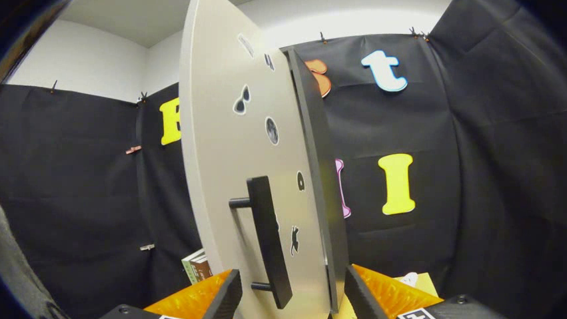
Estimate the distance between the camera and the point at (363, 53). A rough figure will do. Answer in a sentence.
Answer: Looking through the camera, the point at (363, 53) is about 1.04 meters away.
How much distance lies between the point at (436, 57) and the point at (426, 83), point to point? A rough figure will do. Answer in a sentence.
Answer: Between the point at (436, 57) and the point at (426, 83), the distance is 0.28 meters.
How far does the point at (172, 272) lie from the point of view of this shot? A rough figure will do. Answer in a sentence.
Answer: In camera coordinates, the point at (172, 272) has a depth of 1.04 meters.
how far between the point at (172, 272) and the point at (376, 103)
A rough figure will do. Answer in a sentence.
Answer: Measured point to point, the point at (172, 272) and the point at (376, 103) are 1.59 meters apart.
